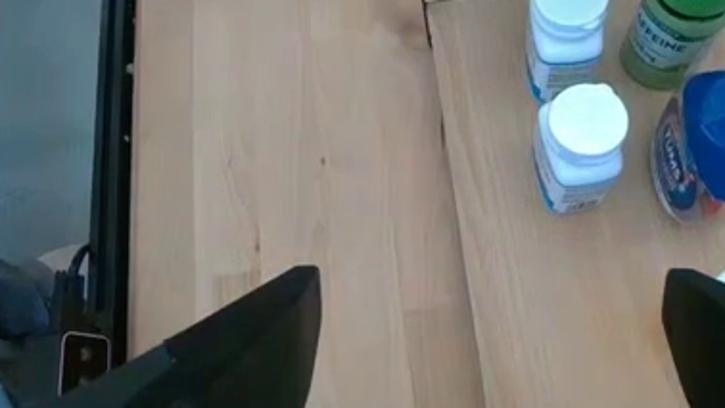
**Which sits further from the lens, pixel (x=603, y=94) or pixel (x=256, y=202)?**
pixel (x=256, y=202)

**Which is the more distant of pixel (x=83, y=286) and pixel (x=589, y=271)?**
pixel (x=83, y=286)

**Give me the range from the camera to pixel (x=29, y=326). Give it in cm. Digits only.**
41.5

**Looking at this photo, what's the depth of pixel (x=710, y=230)? Give it in cm. Digits only.**
35.1

